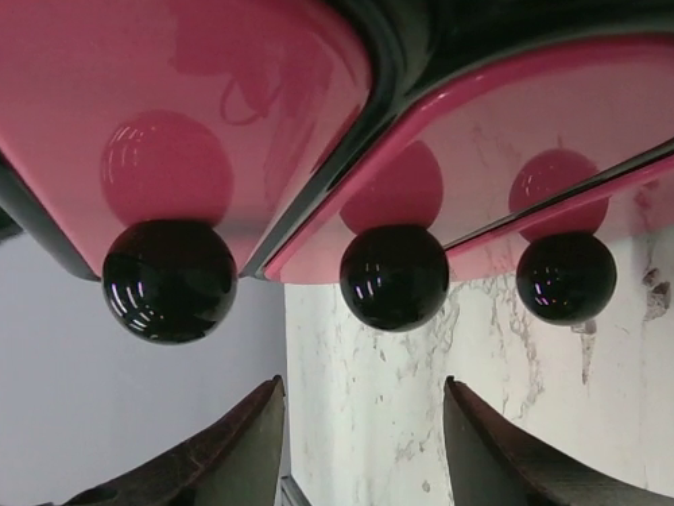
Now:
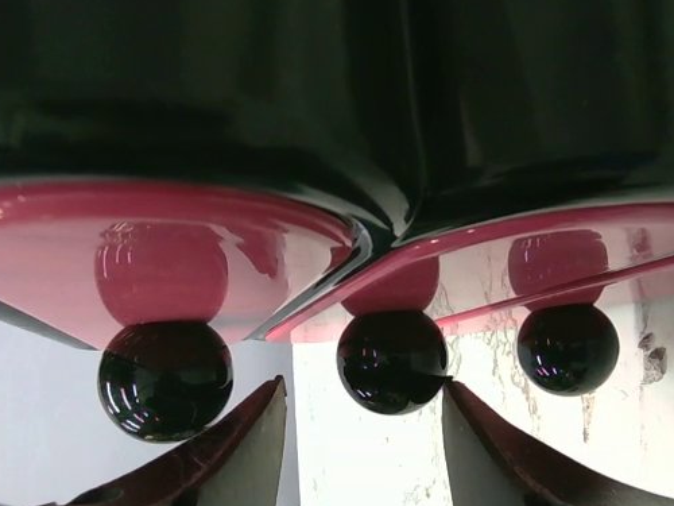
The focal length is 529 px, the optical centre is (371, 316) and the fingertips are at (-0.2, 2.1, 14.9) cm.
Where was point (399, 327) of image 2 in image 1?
[403, 242]
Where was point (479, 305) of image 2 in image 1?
[480, 231]
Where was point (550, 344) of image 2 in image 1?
[549, 272]
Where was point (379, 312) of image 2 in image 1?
[383, 226]
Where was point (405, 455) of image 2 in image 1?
[399, 412]
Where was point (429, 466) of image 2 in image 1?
[423, 420]
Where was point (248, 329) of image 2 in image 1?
[251, 244]
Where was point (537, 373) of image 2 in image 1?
[536, 302]
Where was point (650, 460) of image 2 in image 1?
[650, 398]
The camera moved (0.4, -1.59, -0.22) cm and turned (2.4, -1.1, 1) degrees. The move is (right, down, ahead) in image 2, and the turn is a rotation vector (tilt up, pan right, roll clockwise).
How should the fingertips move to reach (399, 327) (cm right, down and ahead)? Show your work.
In image 1: (403, 242)
Lens distortion: small
Without the rotation = (403, 242) rotated by (-2.4, 1.1, -1) degrees = (412, 264)
Parallax in y = 264 − 327 = -63 px
Pixels from centre = 264 − 316 = -52 px
Depth = (focal length × move down − pixels from centre × move ahead) / parallax = (529 × (-1.59) − (-52) × (-0.22)) / (-63) = (-841.11 − 11.44) / (-63) = -852.55 / (-63) = 13.5 cm
Right of the camera = (x − centre x) × depth / focal length = (399 − 371) × 13.5 / 529 = 0.7 cm
Down from the camera = (y − centre y) × depth / focal length = (327 − 316) × 13.5 / 529 = 0.3 cm
Offset = (right, down, depth) − fingertips = (0.7, 0.3, 13.5) − (-0.2, 2.1, 14.9) = (0.9, -1.8, -1.4) cm
Between the fingers? no
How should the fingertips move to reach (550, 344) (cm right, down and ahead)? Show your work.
In image 1: (549, 272)
Lens distortion: small
Without the rotation = (549, 272) rotated by (-2.4, 1.1, -1) degrees = (559, 291)
Parallax in y = 291 − 344 = -53 px
Pixels from centre = 291 − 316 = -25 px
Depth = (focal length × move down − pixels from centre × move ahead) / parallax = (529 × (-1.59) − (-25) × (-0.22)) / (-53) = (-841.11 − 5.5) / (-53) = -846.61 / (-53) = 16.0 cm
Right of the camera = (x − centre x) × depth / focal length = (550 − 371) × 16.0 / 529 = 5.4 cm
Down from the camera = (y − centre y) × depth / focal length = (344 − 316) × 16.0 / 529 = 0.8 cm
Offset = (right, down, depth) − fingertips = (5.4, 0.8, 16.0) − (-0.2, 2.1, 14.9) = (5.6, -1.3, 1.1) cm
Between the fingers? no
